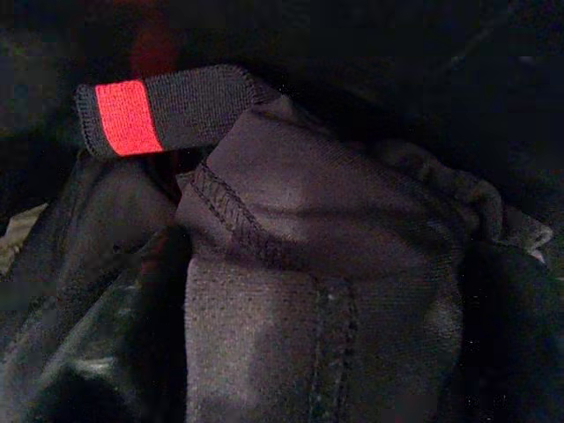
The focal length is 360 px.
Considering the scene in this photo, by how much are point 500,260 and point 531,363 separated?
0.02 meters

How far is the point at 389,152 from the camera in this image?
10.3 cm

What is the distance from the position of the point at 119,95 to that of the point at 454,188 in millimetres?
102

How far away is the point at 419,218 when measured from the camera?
8.0 centimetres

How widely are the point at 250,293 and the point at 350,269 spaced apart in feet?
0.07

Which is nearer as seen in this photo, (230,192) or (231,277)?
(231,277)

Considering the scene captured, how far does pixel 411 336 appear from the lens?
6.6 centimetres

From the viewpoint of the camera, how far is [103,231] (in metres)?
0.11

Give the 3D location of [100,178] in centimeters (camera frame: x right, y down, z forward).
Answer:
(-5.9, -1.0, 11.6)

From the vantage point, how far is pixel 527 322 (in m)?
0.06

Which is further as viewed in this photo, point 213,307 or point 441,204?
point 441,204

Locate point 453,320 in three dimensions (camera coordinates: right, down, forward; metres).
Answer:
(0.034, 0.022, 0.072)

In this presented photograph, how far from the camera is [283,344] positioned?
57 mm

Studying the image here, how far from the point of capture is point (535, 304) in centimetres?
6.4

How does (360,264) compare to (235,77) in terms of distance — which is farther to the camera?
(235,77)

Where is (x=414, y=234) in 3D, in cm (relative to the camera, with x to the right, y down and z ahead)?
(2.8, 0.5, 7.7)

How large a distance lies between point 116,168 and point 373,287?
0.09m

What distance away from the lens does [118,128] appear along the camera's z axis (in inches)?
4.12

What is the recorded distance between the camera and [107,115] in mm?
104

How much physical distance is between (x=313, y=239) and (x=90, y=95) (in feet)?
0.26

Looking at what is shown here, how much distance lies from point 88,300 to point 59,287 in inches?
0.94
